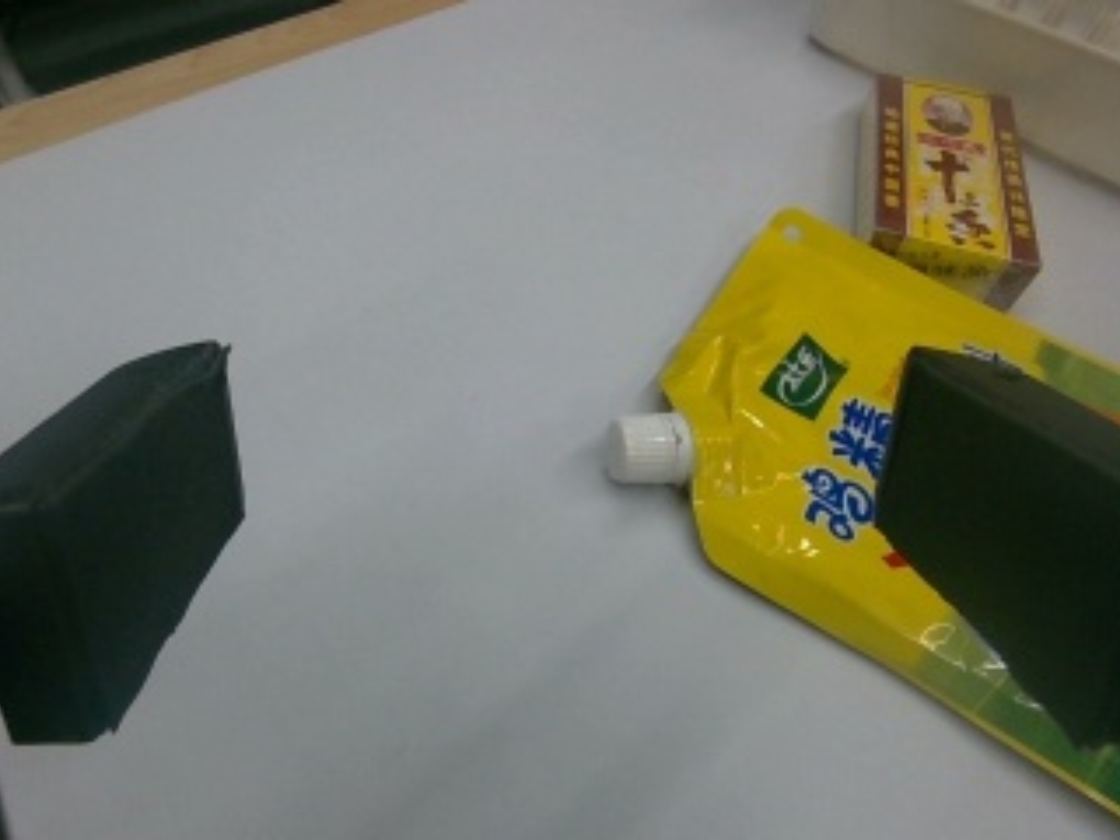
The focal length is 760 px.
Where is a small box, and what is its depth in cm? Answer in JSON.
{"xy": [946, 218], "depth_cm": 28.3}
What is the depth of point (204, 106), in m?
0.343
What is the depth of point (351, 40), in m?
0.386
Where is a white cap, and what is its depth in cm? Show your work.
Location: (649, 446)
Endpoints: (607, 448), (691, 448)
Apparent size = 691 − 607 = 84 px
Actual size ≈ 2.4 cm
Distance = focal length × actual size / apparent size = 760 × 2.4 / 84 = 21.7 cm
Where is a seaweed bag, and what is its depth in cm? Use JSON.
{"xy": [782, 376], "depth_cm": 24.3}
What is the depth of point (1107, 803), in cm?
17.7
